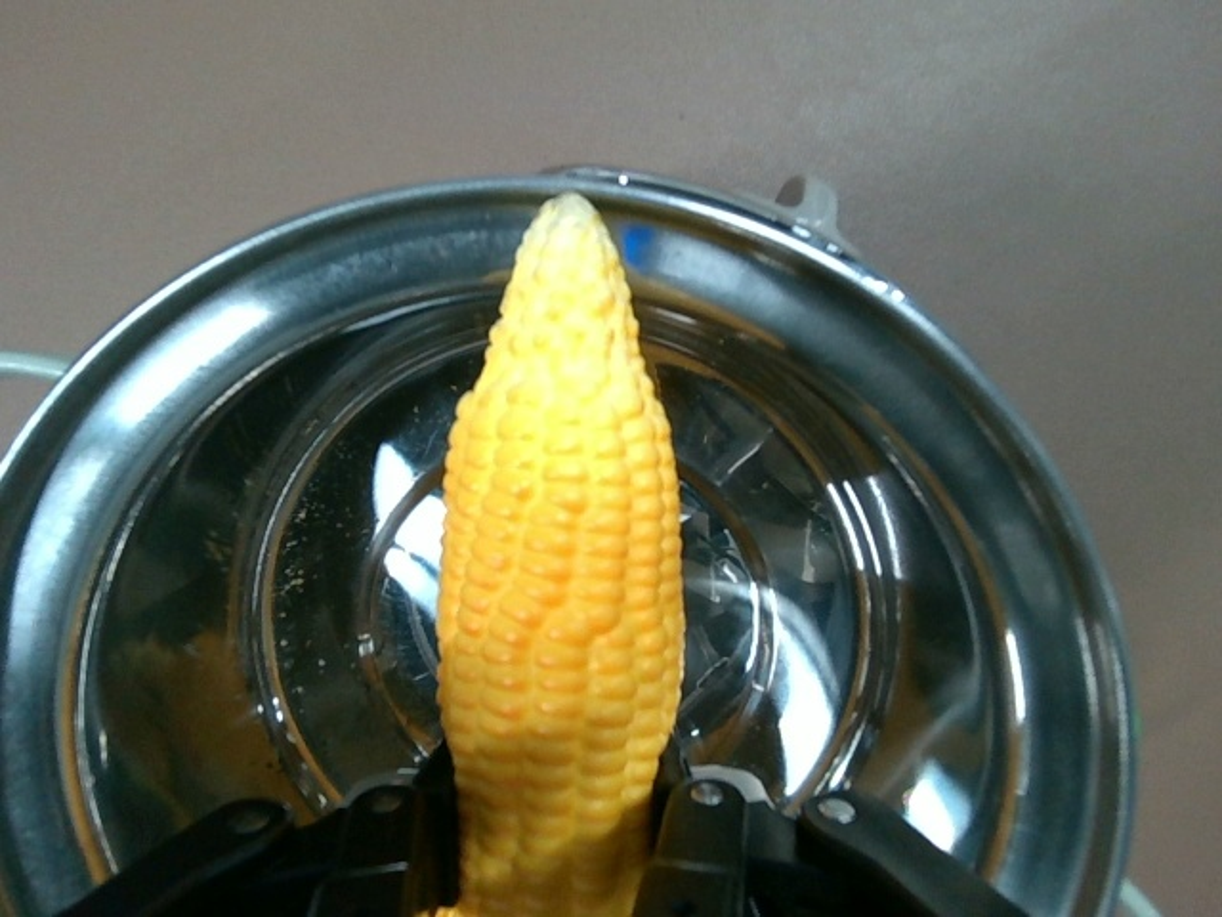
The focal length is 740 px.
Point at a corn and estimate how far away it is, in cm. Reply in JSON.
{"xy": [562, 587], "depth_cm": 11.5}
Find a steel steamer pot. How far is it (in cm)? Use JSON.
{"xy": [222, 505], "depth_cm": 16.7}
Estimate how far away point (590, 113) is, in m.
0.255
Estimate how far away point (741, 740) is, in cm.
19.7
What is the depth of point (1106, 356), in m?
0.263
